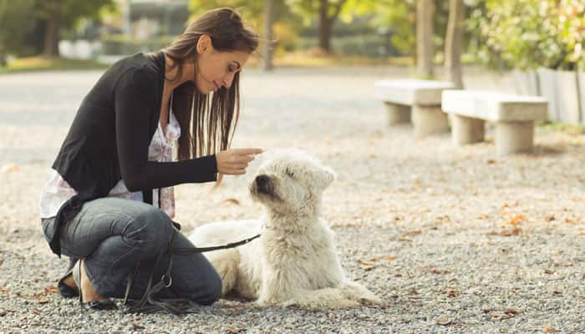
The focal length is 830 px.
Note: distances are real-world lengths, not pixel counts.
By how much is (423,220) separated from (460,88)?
8.35 m

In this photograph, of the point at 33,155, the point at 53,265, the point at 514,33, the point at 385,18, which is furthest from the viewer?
the point at 385,18

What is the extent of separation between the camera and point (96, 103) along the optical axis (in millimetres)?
4176

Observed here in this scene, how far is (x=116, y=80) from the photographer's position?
13.5 ft

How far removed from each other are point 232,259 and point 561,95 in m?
8.98

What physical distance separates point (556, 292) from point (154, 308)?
223 cm

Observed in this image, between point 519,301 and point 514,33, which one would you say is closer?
point 519,301

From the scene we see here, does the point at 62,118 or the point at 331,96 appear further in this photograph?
the point at 331,96

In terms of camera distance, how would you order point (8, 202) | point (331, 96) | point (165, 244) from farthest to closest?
point (331, 96) → point (8, 202) → point (165, 244)

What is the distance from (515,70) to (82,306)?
448 inches

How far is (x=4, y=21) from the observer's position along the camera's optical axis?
1448 inches

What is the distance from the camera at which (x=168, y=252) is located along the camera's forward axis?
14.4 ft

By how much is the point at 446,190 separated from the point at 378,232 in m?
2.00

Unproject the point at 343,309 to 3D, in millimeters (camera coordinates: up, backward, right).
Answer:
(-739, -4316, 262)

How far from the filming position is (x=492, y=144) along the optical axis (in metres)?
11.0

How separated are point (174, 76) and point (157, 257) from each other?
95cm

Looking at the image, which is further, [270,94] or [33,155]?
[270,94]

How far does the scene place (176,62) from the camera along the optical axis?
4.26 meters

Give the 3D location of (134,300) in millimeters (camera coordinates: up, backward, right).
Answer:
(-704, -4398, -837)

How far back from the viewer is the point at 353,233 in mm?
6445

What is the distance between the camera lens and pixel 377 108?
1711cm

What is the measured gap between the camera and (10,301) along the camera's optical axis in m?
4.58

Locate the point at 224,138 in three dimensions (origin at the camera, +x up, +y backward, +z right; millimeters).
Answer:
(161, -4652, -381)
